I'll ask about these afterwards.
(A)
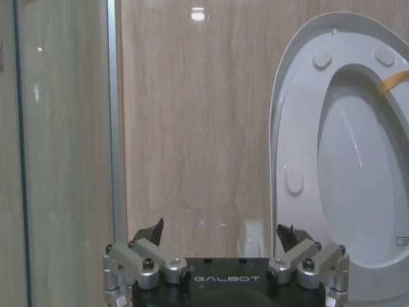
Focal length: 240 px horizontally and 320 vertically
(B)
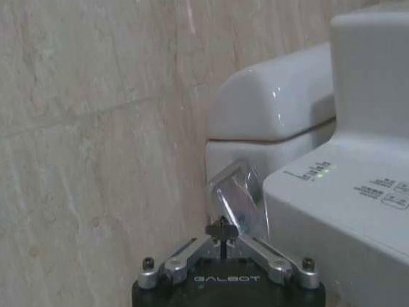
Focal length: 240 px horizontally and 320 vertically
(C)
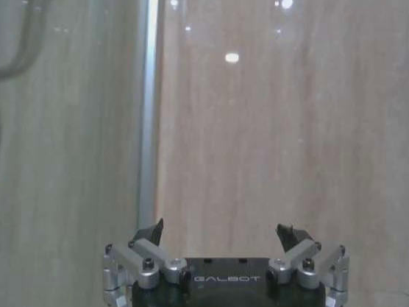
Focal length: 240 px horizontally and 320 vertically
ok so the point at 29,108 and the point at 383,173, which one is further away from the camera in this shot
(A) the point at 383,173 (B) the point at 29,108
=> B
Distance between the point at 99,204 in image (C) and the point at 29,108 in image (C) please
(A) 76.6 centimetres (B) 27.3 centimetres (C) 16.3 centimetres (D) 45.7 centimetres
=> B
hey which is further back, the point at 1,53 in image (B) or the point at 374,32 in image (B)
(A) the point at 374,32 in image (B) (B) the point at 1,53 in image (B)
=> B
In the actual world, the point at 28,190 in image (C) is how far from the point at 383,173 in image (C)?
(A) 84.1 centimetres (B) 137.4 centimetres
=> A
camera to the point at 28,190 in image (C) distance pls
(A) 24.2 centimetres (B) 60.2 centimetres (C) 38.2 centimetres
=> B
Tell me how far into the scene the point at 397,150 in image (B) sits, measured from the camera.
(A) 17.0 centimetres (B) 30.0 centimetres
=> A
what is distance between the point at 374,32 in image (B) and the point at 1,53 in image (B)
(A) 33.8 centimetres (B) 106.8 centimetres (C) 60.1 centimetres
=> A
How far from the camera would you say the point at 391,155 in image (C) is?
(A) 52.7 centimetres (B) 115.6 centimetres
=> A
